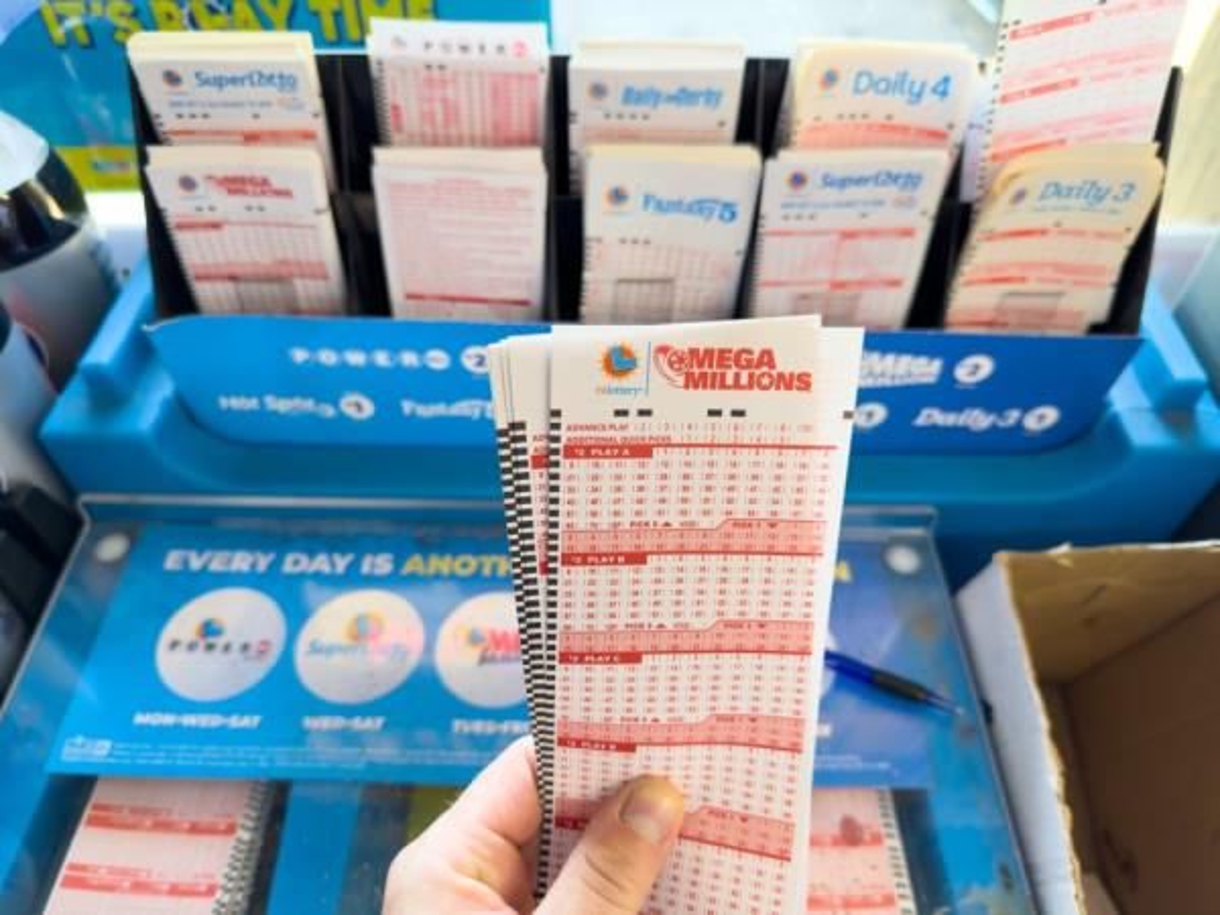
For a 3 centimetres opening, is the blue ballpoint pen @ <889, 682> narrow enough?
yes
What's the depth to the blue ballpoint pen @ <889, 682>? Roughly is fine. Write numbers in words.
eighty-six centimetres
